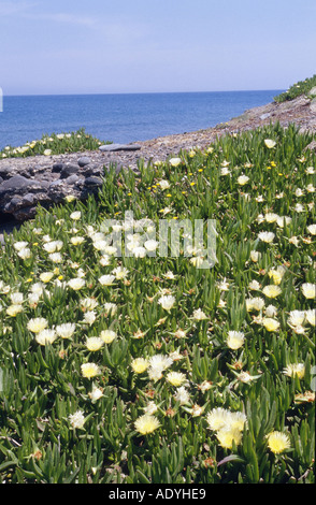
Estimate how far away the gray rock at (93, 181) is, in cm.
399.0
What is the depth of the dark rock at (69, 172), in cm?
440.0
